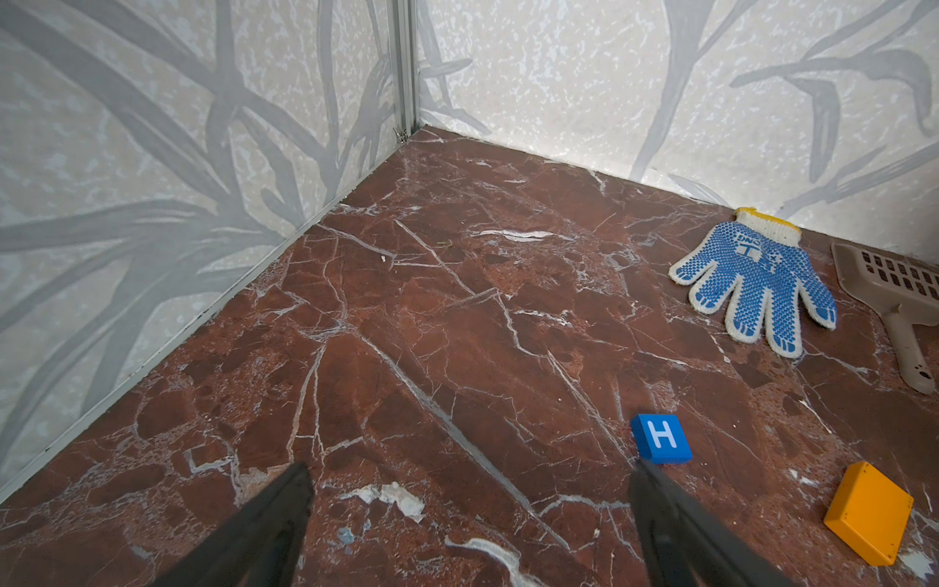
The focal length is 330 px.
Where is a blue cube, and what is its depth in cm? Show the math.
Position in the image: (657, 431)
Opposite edges: (637, 446), (682, 432)
Apparent size = sqrt((682 - 637)**2 + (446 - 432)**2) = 47 px
Physical size ~ 3.5 cm
Distance from the camera = focal length * physical size / apparent size = 330 * 3.5 / 47 = 24.6 cm
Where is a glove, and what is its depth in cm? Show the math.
Position in the image: (748, 259)
Opposite edges: (714, 227), (800, 337)
Apparent size = sqrt((800 - 714)**2 + (337 - 227)**2) = 140 px
Physical size ~ 14.6 cm
Distance from the camera = focal length * physical size / apparent size = 330 * 14.6 / 140 = 34.4 cm
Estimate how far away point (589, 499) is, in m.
0.223
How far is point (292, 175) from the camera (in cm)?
41.2
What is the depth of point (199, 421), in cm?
23.8
